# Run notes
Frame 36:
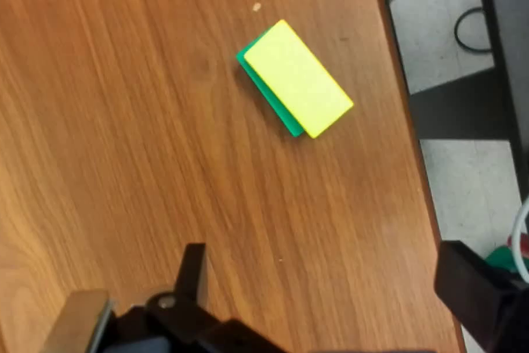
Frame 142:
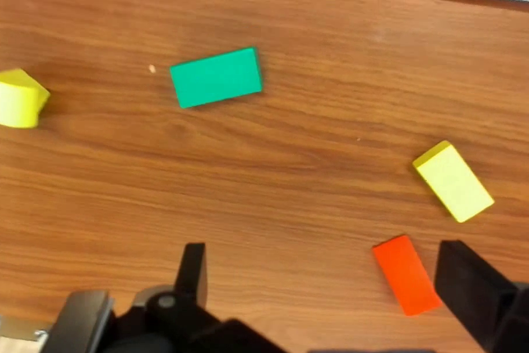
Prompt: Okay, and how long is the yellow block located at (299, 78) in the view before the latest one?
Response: approx. 6.0 cm

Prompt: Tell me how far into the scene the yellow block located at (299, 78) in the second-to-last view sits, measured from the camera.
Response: approx. 23.2 cm

